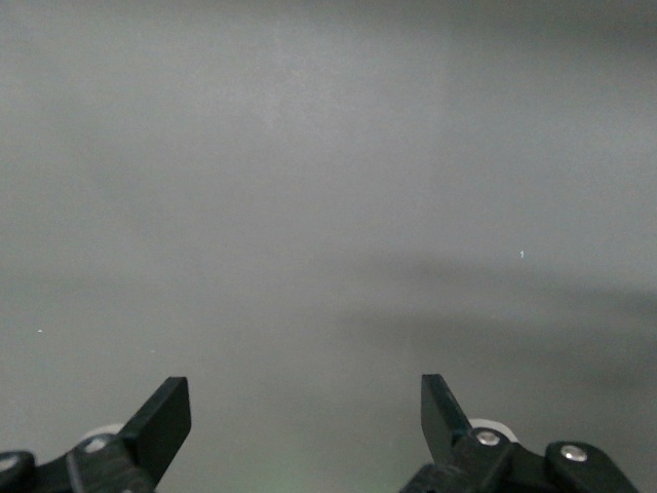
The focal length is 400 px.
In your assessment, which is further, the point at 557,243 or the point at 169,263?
the point at 169,263

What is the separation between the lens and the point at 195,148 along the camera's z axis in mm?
529

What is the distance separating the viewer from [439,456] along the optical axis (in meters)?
0.13

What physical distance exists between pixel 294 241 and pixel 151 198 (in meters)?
0.21

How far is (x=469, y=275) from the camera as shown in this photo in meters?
0.53

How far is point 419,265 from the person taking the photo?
0.53 m

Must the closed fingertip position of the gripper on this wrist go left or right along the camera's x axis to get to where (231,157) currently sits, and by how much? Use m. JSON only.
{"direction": "left", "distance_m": 0.122}

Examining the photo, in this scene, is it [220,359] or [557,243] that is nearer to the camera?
[557,243]

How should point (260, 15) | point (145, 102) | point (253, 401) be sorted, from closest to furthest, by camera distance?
point (260, 15), point (145, 102), point (253, 401)

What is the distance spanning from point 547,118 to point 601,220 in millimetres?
145

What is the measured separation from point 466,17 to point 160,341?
60.0cm

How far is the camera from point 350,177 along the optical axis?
516mm

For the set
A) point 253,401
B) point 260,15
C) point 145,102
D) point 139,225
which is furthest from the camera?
point 253,401

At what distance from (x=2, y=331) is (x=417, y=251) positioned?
65.3cm

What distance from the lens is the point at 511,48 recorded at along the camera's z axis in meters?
0.46

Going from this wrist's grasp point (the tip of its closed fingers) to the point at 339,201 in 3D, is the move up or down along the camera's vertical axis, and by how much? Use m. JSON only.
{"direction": "up", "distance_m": 0.127}

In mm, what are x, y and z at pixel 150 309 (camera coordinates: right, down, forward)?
(-270, 87, 589)

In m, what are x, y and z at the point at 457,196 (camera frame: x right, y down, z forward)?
(0.160, -0.069, 0.506)

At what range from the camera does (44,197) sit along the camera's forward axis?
56.7 centimetres

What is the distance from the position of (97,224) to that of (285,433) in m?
0.42

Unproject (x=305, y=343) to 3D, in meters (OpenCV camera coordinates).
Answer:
(-0.038, 0.134, 0.574)

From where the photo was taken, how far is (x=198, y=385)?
60.9 centimetres

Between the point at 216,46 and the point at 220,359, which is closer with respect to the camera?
the point at 216,46

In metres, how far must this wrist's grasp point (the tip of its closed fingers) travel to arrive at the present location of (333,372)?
0.43

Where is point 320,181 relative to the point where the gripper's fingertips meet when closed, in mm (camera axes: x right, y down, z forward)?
(-4, -153, 356)

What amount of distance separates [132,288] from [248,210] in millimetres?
217

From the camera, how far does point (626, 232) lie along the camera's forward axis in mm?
494
